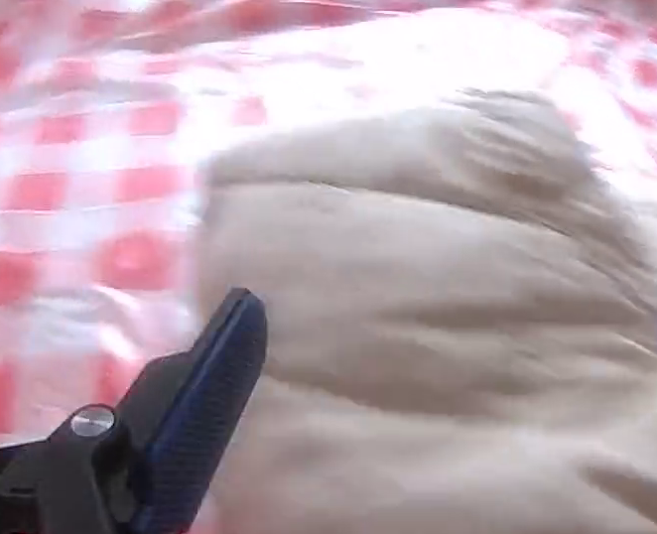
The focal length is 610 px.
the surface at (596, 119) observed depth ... 0.596 meters
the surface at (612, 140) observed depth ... 0.565 meters
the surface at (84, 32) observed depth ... 0.750 meters
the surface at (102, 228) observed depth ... 0.494 meters
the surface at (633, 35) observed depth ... 0.803 meters
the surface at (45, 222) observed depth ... 0.492 meters
